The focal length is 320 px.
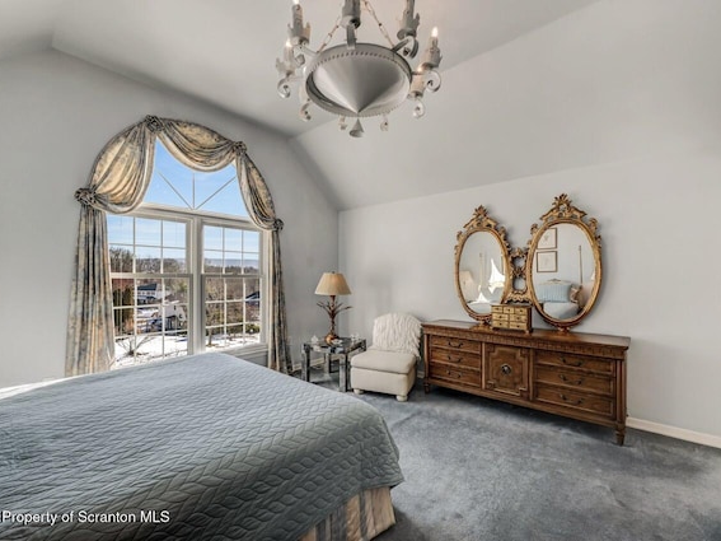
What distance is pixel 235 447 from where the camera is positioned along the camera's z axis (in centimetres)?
118

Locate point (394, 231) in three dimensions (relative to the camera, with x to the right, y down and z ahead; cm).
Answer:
(47, -54, 442)

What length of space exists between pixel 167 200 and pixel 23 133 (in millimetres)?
1084

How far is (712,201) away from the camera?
8.33 feet

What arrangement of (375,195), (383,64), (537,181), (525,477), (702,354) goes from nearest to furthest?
(383,64), (525,477), (702,354), (537,181), (375,195)

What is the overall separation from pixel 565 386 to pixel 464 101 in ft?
8.76

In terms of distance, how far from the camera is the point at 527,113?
9.55 ft

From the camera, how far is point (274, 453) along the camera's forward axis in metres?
1.20

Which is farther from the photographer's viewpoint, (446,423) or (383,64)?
(446,423)

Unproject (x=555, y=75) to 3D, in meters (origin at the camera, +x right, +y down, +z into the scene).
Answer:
(1.54, -1.54, 2.57)

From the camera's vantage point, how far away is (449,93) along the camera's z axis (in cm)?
300

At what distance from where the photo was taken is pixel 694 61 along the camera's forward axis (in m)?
2.22

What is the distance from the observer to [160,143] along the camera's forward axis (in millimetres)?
3161

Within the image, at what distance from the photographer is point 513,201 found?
11.4ft

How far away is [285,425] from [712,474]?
9.24 ft

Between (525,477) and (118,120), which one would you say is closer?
(525,477)

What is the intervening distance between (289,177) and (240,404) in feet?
10.9

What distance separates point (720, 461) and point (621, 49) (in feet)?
9.75

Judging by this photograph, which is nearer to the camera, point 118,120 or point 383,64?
point 383,64

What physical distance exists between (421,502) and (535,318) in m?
2.19

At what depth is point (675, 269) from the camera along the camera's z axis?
8.71 feet

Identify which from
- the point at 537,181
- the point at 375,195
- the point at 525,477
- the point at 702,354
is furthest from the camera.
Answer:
the point at 375,195

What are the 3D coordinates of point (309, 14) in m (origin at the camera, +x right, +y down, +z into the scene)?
(-0.34, -1.72, 2.16)
